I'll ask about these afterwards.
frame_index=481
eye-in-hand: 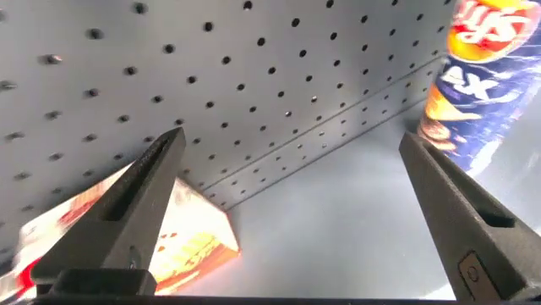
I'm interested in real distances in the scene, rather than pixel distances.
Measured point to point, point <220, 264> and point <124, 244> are 0.216 meters apart.
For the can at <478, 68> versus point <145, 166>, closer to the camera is point <145, 166>.
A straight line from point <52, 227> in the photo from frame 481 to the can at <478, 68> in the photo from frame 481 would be 0.280 meters long.
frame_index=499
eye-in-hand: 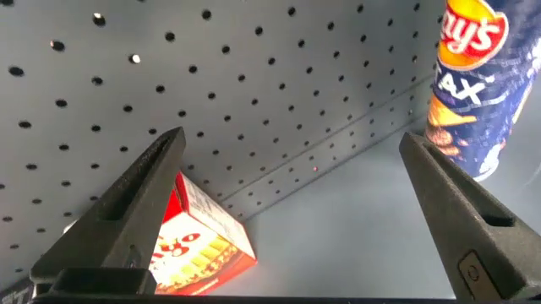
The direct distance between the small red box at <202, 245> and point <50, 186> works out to 0.118 meters.
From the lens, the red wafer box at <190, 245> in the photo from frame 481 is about 0.214 meters away.
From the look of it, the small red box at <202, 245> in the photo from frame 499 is 0.220 meters from the camera.
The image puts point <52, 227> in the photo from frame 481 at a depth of 0.179 meters.
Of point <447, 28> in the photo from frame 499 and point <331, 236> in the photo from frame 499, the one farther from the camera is point <331, 236> in the photo from frame 499.
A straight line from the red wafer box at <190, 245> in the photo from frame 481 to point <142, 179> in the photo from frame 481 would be 0.135 meters long.
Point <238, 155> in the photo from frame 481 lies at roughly 0.247 meters from the camera.
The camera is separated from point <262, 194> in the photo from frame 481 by 0.305 meters.
